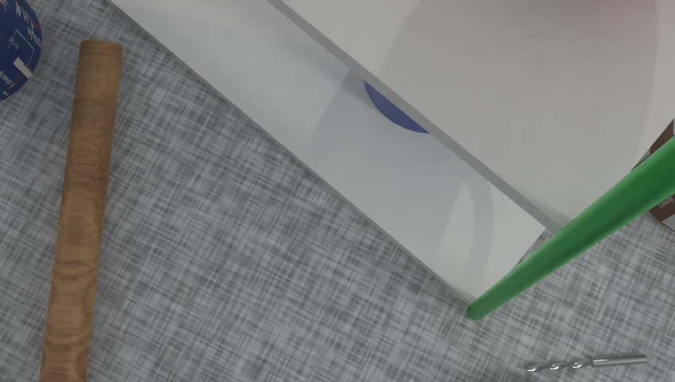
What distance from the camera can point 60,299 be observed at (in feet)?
1.74

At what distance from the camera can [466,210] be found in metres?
0.55

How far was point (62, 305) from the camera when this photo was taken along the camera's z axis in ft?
1.74

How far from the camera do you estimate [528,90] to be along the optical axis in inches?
12.51

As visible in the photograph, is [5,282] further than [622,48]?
Yes

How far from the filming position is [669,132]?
49.7 centimetres

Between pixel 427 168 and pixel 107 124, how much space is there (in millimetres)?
186

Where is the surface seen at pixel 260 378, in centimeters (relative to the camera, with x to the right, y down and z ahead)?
(-4.3, 10.6, 54.5)

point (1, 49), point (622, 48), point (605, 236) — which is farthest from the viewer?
point (1, 49)

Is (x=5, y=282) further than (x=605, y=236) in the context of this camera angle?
Yes

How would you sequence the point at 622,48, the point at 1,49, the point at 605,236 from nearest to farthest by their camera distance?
the point at 605,236 < the point at 622,48 < the point at 1,49

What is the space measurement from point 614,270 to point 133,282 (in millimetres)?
277

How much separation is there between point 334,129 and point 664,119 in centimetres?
27.1

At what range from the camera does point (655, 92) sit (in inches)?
12.48

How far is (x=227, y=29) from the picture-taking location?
0.58m

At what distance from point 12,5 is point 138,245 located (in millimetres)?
151

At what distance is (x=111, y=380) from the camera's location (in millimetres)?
546

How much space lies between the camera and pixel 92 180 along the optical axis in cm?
54.7

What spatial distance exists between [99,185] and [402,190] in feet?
0.57

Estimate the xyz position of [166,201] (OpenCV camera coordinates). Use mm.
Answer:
(-100, 6, 568)

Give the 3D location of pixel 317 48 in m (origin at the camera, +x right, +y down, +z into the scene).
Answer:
(-0.012, -0.084, 0.574)

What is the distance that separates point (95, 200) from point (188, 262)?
2.50 inches

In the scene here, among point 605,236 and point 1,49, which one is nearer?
point 605,236
